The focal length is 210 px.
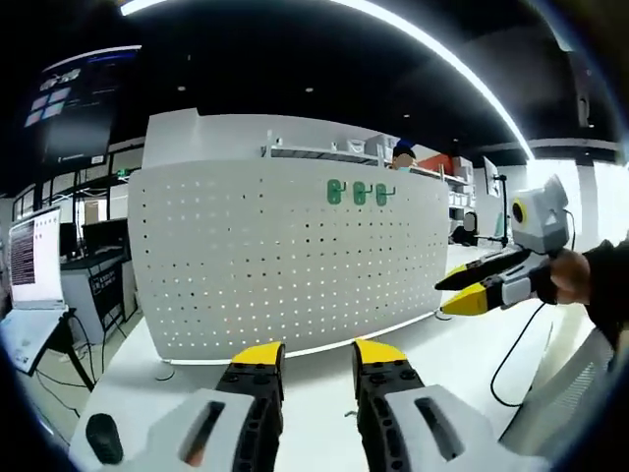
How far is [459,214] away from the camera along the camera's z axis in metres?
3.40

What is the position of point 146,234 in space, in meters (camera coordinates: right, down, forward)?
(-0.282, -0.017, 0.262)

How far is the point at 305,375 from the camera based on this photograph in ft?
1.05

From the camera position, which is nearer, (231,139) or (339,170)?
(339,170)

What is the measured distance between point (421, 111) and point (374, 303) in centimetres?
336.8

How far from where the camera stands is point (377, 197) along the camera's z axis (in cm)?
39.1

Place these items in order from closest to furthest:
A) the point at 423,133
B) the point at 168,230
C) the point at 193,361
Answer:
the point at 168,230 < the point at 193,361 < the point at 423,133

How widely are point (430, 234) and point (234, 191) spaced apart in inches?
17.46

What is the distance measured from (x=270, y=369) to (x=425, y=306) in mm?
529

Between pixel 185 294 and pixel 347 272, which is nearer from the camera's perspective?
pixel 185 294

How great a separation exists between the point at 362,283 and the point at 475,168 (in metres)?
5.74

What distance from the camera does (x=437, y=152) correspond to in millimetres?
3698

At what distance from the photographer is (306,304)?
37.0 cm

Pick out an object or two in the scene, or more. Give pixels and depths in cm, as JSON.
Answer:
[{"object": "pegboard", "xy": [295, 256], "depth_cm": 35.2}, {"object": "white table", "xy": [324, 378], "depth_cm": 31.2}]

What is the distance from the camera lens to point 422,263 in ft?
1.50

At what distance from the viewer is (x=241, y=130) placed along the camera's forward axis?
2431mm

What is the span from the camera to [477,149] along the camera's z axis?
10.845 feet

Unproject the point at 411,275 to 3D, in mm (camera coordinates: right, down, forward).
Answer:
(224, 73, 451)
